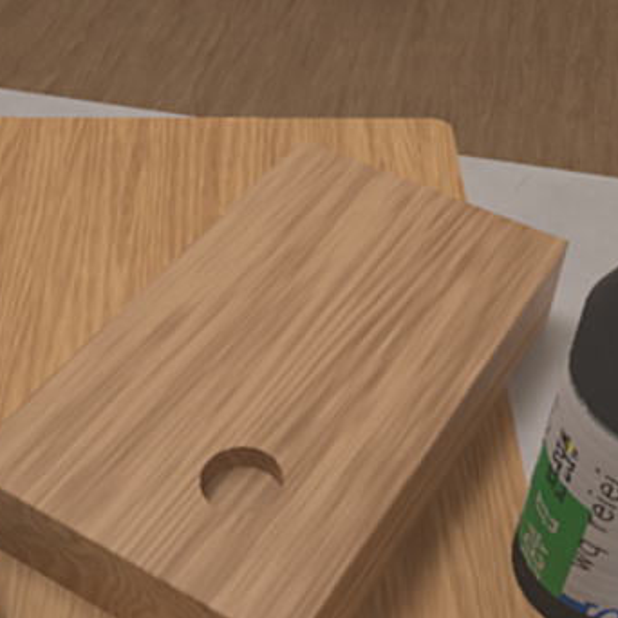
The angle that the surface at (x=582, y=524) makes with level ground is 90°.
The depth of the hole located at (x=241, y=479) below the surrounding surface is 10 millimeters.
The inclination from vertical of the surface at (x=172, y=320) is 90°.
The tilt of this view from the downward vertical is 46°.
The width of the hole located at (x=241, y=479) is 26 millimeters.
